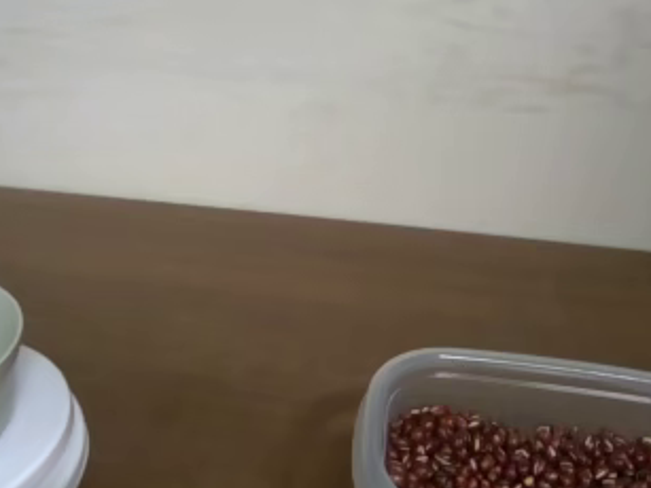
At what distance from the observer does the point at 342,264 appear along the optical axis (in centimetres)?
55.2

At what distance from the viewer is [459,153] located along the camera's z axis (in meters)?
0.600

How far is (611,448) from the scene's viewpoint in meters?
0.294

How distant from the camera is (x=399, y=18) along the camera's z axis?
562 mm

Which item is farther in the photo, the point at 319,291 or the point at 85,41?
the point at 85,41

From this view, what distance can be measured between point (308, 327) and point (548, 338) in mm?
163

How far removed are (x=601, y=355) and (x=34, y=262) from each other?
416 mm

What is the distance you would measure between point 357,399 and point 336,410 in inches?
0.63

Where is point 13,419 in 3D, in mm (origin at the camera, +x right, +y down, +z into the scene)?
(-142, 80, 302)

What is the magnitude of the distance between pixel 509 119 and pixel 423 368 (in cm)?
33.7

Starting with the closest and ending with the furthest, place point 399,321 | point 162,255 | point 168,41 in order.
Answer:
1. point 399,321
2. point 162,255
3. point 168,41

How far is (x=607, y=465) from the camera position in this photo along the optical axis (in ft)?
0.932

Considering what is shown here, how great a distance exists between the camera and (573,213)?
610mm

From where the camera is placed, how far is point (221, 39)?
58.4 centimetres

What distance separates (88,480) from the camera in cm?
32.4

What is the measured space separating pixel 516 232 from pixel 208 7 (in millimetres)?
326

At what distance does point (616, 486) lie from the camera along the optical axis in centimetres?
27.4

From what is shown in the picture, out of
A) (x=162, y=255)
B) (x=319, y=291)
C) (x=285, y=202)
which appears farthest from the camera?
(x=285, y=202)

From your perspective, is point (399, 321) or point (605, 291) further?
point (605, 291)

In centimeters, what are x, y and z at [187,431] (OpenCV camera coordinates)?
(-7.4, 10.1, 36.2)

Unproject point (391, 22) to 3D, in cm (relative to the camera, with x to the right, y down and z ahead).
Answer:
(5.2, -17.5, 56.4)

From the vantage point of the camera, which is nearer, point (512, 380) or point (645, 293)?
point (512, 380)

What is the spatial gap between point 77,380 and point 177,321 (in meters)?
0.085
